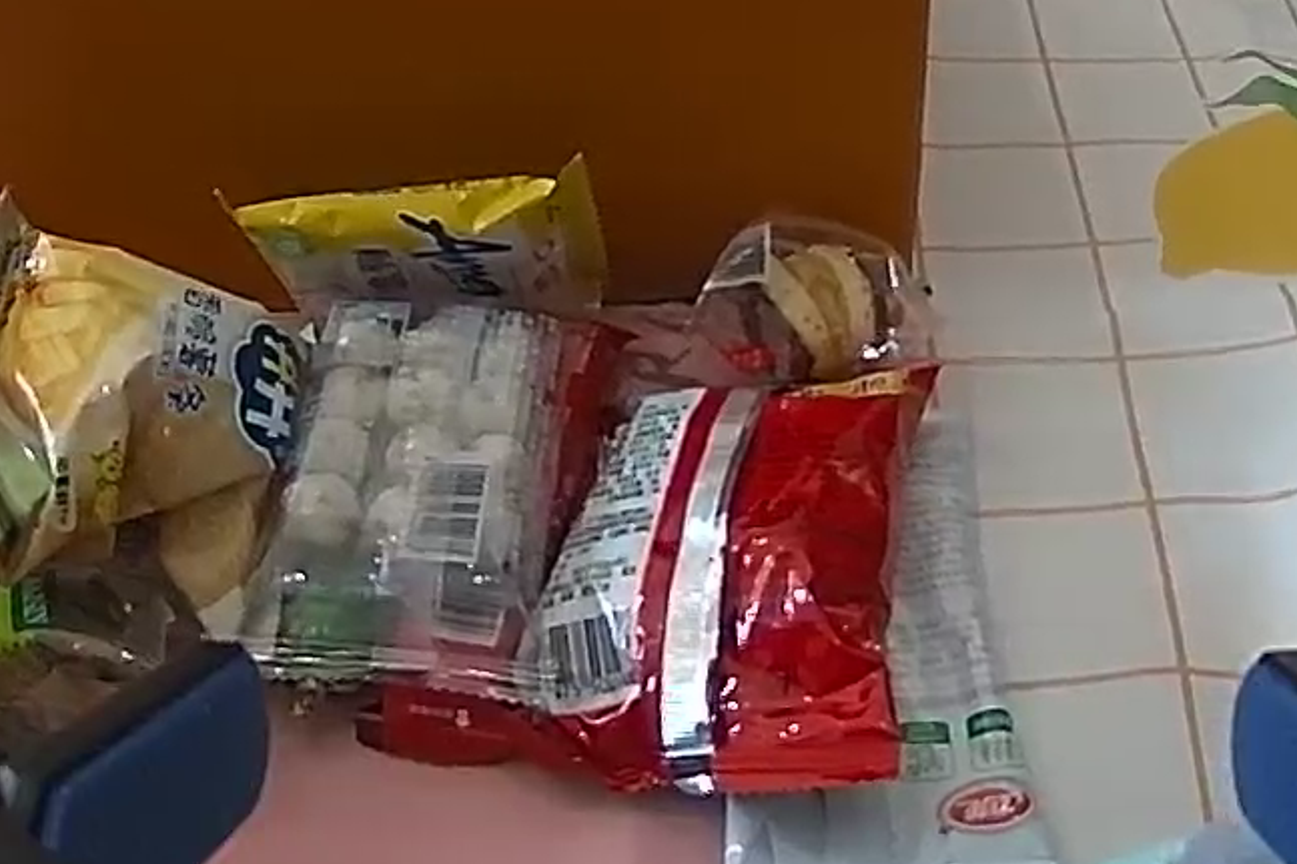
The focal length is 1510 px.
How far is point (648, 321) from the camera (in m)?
0.399
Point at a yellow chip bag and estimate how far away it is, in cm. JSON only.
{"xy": [516, 243], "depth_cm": 35.0}
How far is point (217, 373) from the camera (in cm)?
30.5
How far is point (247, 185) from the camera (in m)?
0.372
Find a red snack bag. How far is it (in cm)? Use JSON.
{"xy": [704, 640], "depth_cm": 28.8}
